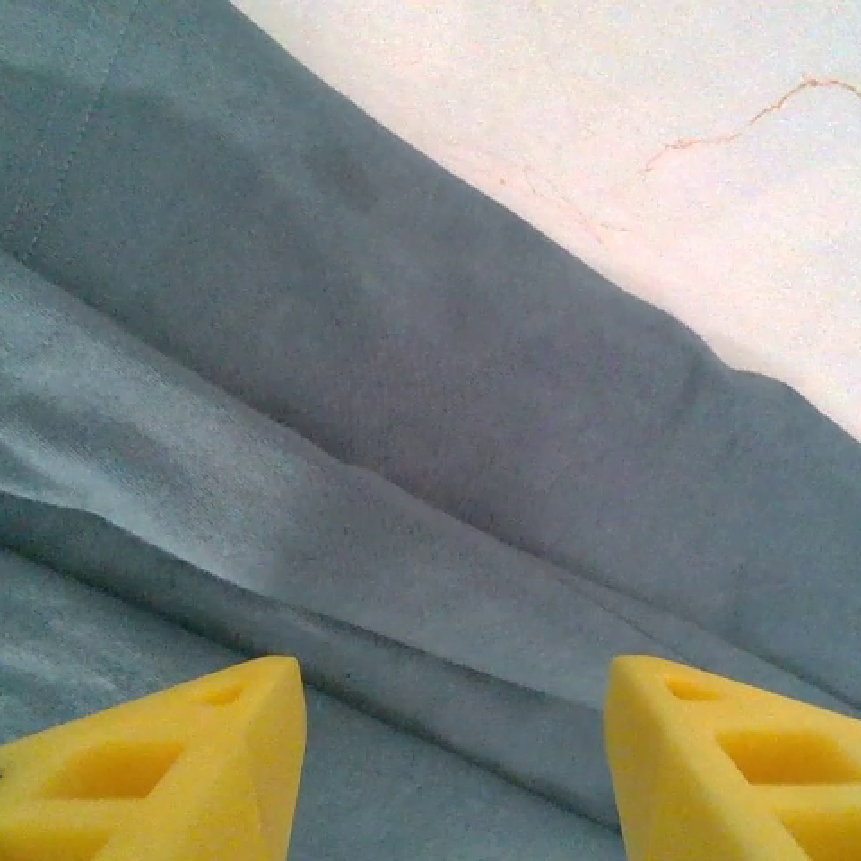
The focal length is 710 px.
> From the jaws, how far left or right is the cloth at [318, 447] (inches)? Format: JSON Positive means right.
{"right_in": -1.3}
> How far must the jaws travel forward to reach the level of the cloth at [318, 447] (inches)? Format: JSON
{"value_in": 3.3}
